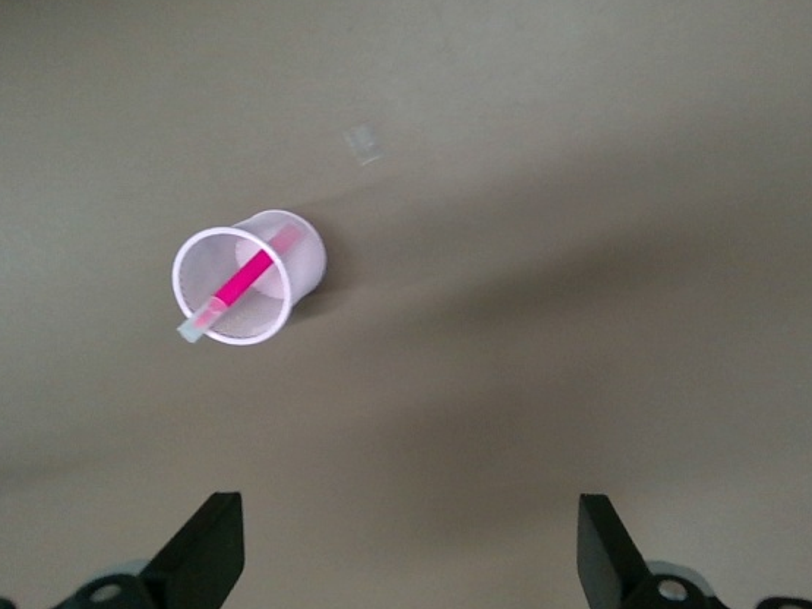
How far do I need to slide sideways to line up with the small pale scrap near [362, 138]? -> Probably 62 millimeters to the left.
sideways move needed to align with the pink marker near [242, 281]? -> Maybe 149 millimeters to the left.
How much approach distance remains between the fingertips and the pink marker near [242, 281]? -> Around 274 millimeters forward.
